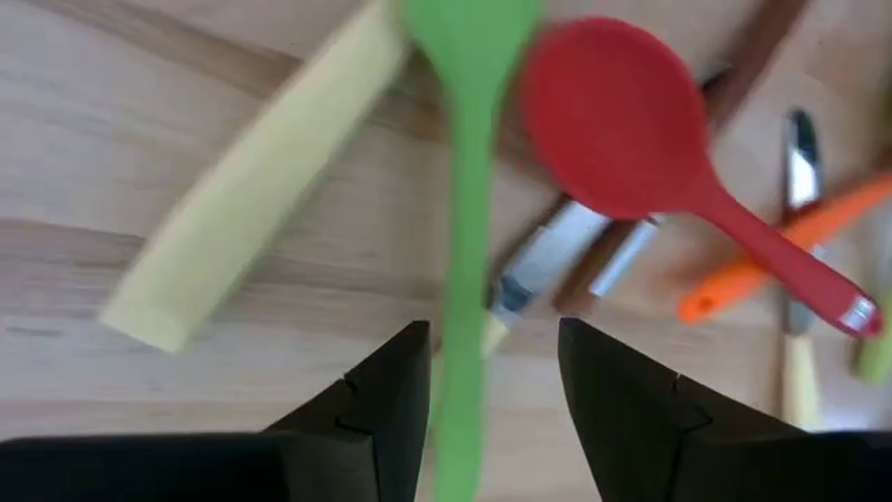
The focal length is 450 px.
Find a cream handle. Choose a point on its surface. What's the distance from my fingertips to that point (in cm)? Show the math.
Where the fingertips would meet: pixel (491, 334), depth ≈ 11.0 cm
Cream handle: pixel (252, 183), depth ≈ 9.6 cm
Forward = object depth - fingertip depth = 9.6 - 11.0 = -1.4 cm
Right of the fingertips ≈ -5.2 cm
Down from the fingertips ≈ -3.4 cm
Distance = √(forward² + right² + down²) = √((-1.4)² + (-5.2)² + (-3.4)²) = 6.4 cm
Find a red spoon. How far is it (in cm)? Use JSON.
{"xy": [613, 117], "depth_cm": 11.1}
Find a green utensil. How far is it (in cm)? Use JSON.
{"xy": [467, 209], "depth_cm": 11.0}
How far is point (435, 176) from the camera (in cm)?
11.4
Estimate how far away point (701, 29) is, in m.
0.127
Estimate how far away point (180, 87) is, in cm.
8.5
